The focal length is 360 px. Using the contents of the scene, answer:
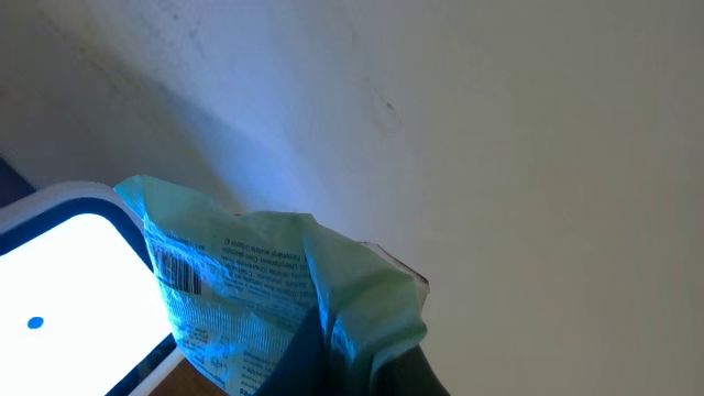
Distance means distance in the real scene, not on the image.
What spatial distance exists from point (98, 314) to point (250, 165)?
0.087m

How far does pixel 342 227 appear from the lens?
0.184 m

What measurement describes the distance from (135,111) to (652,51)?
0.213 metres

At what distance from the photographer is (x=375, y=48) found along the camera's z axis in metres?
0.138

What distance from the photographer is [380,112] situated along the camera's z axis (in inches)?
5.91

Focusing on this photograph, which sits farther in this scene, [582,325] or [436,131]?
[582,325]

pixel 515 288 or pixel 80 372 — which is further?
pixel 515 288

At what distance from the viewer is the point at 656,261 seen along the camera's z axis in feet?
0.538

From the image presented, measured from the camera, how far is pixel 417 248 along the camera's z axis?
0.600 feet

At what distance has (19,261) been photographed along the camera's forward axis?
0.412 ft

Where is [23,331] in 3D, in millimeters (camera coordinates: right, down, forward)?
(-113, 47, 123)

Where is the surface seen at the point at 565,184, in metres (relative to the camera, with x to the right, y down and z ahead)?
(0.093, -0.005, 0.152)

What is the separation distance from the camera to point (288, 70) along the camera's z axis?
14.8 centimetres

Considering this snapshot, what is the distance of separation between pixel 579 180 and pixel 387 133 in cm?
8.4

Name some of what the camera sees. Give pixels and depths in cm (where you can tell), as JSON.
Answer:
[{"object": "glowing scanner", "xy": [55, 287], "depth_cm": 13.1}, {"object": "barcode", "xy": [177, 270]}, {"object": "crumpled pale-green packet", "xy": [265, 297]}]

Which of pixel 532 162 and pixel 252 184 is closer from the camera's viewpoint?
pixel 532 162

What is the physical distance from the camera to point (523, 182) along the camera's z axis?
0.509 ft

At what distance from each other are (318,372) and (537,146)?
130 millimetres
